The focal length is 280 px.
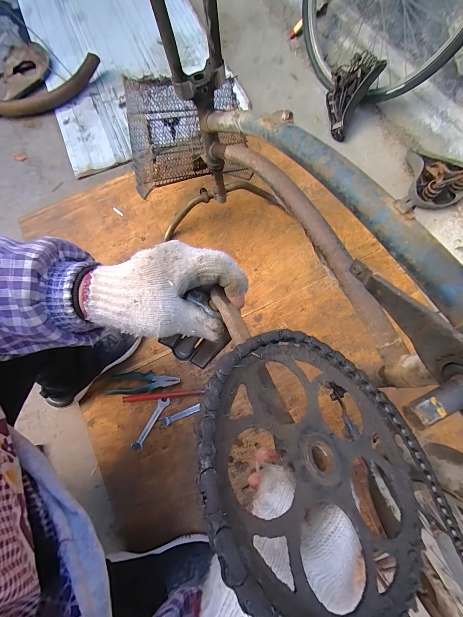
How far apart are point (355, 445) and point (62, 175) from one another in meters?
1.137

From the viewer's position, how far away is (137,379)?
0.749m

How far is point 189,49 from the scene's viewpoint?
114.1 cm

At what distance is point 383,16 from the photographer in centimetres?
99.4

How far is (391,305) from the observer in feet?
0.668

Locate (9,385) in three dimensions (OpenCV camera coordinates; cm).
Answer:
(-41.6, 14.5, 53.2)

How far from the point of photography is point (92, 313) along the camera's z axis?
0.252m

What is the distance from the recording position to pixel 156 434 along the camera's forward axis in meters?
0.715

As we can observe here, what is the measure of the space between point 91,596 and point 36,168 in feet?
3.816

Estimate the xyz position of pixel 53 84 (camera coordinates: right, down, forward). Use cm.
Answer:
(-63.8, -80.4, 101.4)

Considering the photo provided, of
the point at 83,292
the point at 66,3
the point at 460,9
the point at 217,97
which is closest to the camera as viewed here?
the point at 83,292

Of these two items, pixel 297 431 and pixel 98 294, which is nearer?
pixel 297 431

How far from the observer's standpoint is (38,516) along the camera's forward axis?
31.4cm

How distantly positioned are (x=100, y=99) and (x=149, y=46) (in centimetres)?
32.2

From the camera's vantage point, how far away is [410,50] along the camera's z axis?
99.3cm

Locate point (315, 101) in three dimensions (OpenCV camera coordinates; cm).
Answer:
(32.9, -80.8, 110.6)

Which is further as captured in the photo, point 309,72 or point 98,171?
point 309,72

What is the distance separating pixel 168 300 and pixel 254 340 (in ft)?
0.273

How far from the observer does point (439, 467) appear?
0.303 m

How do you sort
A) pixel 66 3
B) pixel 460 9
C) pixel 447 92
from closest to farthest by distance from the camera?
1. pixel 460 9
2. pixel 447 92
3. pixel 66 3

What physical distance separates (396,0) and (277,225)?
2.829 ft

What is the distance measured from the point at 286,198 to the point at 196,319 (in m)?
0.206

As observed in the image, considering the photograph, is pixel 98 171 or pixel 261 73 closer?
pixel 98 171
